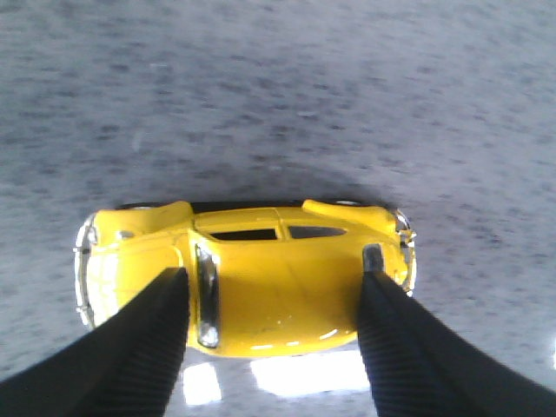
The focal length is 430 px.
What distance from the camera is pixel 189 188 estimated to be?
0.447ft

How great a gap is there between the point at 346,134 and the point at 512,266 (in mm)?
83

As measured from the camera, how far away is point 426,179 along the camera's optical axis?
0.151 meters

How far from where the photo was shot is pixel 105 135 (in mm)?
129

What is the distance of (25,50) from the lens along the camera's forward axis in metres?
0.122

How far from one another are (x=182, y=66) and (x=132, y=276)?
6.4 centimetres

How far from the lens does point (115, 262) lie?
11.4cm

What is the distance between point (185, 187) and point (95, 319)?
4.6cm

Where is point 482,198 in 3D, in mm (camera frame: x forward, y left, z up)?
(156, -75, 0)

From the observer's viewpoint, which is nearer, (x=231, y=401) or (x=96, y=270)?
(x=96, y=270)

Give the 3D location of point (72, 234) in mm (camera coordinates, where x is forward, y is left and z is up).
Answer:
(132, 62, -11)

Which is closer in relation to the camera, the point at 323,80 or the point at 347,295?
the point at 347,295

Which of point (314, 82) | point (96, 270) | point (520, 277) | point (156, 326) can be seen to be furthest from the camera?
point (520, 277)

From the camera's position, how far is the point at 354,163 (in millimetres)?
145

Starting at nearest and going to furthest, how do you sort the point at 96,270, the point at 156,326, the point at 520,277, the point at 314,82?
the point at 156,326
the point at 96,270
the point at 314,82
the point at 520,277

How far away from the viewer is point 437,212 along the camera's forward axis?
153 mm

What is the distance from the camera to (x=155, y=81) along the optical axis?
12.9 cm

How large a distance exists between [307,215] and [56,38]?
8.8 centimetres

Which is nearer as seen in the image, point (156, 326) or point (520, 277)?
point (156, 326)

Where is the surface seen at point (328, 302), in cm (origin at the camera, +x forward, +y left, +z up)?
(11.6, -1.5, -2.8)

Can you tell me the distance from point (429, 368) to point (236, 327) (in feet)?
0.176

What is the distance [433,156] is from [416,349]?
8.8 cm

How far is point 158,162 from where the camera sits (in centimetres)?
13.3
